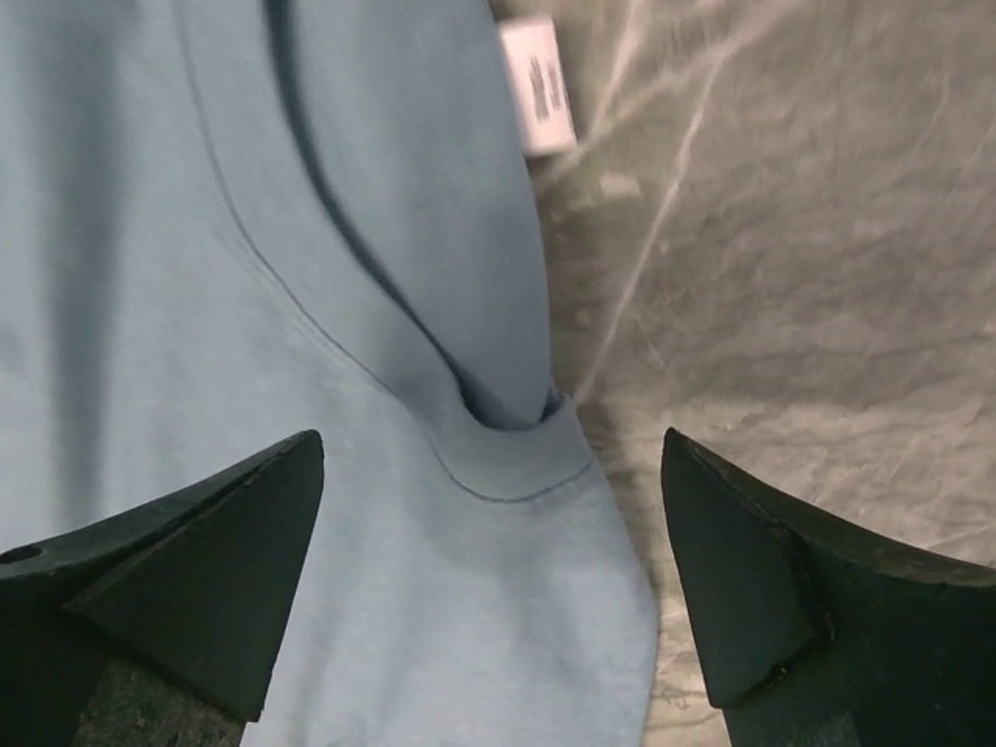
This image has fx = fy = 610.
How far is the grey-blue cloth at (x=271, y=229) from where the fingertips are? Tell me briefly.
roughly 77 millimeters
